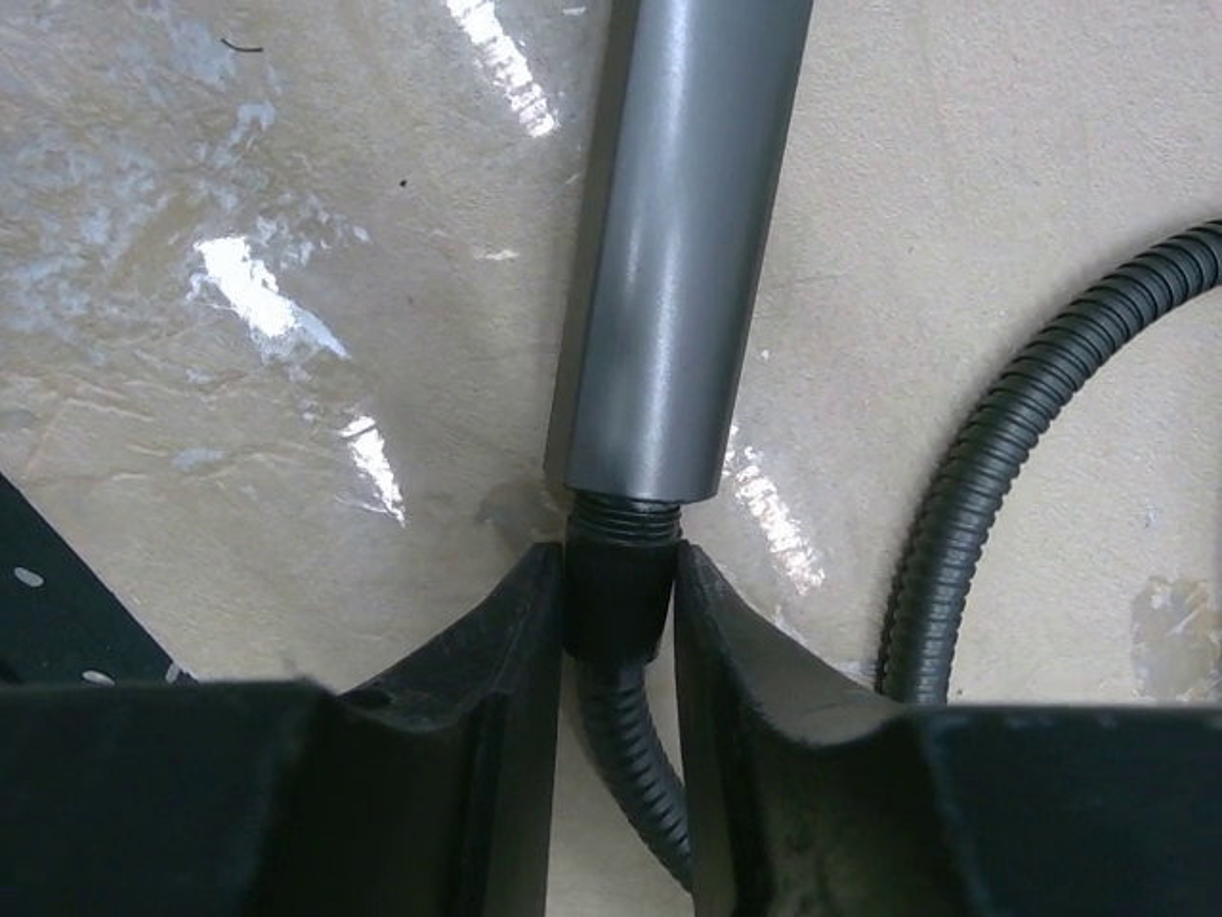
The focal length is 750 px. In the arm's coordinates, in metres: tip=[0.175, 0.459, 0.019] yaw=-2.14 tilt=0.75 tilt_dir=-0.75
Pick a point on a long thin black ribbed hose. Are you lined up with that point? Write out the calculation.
Long thin black ribbed hose: at (1180, 268)
Where the gripper would land, going straight down: (619, 560)
Gap right in the picture ≈ 0.114 m
Gap up in the picture ≈ 0.059 m
Picture right, in the arm's axes = (cos(yaw), sin(yaw)) = (cos(-2.14), sin(-2.14)) = (-0.539, -0.842)
Picture up, in the arm's axes = (-sin(yaw), cos(yaw)) = (0.842, -0.539)
Move = gap right · picture right + gap up · picture up = 0.114 · (-0.539, -0.842) + 0.059 · (0.842, -0.539) = (-0.012, -0.128) m
Target = tip + move = (0.175, 0.459) + (-0.012, -0.128) = (0.163, 0.331) m
Length of the move = √((-0.012)² + (-0.128)²) = 0.129 m
Lined up (within 0.02 m)? 0.129 ≥ 0.02, so no
